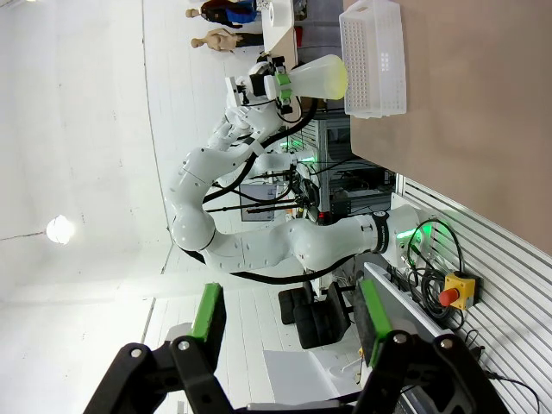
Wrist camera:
From this vantage point, how far off is the flask seen at column 318, row 77, in m?
=> 0.61
The flask seen at column 318, row 77 from the spot at column 151, row 220, distance, in m?
=> 4.80
Based on this photo, what's the distance between the spot at column 18, row 277 and the spot at column 73, row 329, in m?
=> 2.17
The spot at column 358, row 134 is how far from the spot at column 147, row 213, in m?
=> 4.57
How far is the spot at column 73, row 329 from me, looking through this camera, in m?
=> 2.96
